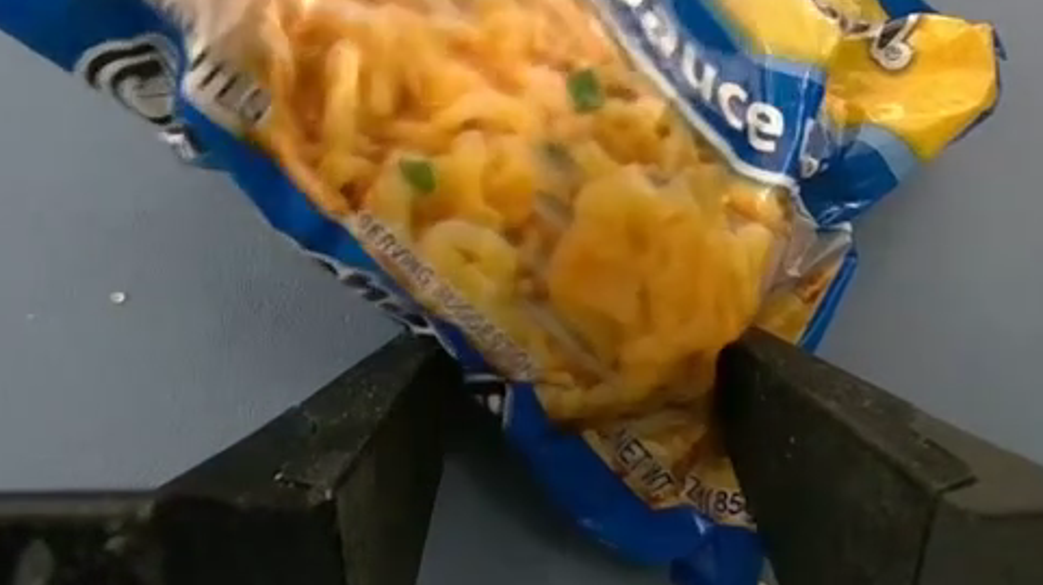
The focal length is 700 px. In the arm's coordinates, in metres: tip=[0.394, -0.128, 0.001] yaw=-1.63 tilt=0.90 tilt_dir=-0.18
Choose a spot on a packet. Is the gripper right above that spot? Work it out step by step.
Packet: at (514, 200)
Where the gripper would land: (584, 347)
Error right in the picture ≈ -0.015 m
Error up in the picture ≈ 0.005 m
Picture right, in the arm's axes = (cos(yaw), sin(yaw)) = (cos(-1.63), sin(-1.63)) = (-0.059, -0.998)
Picture up, in the arm's axes = (-sin(yaw), cos(yaw)) = (0.998, -0.059)
Move = error right × picture right + error up × picture up = -0.015 × (-0.059, -0.998) + 0.005 × (0.998, -0.059) = (0.006, 0.015) m
Goal = tip + move = (0.394, -0.128) + (0.006, 0.015) = (0.400, -0.113) m
Distance to move = √(0.006² + 0.015²) = 0.016 m
Lined up (within 0.02 m)? 0.016 < 0.02, so yes
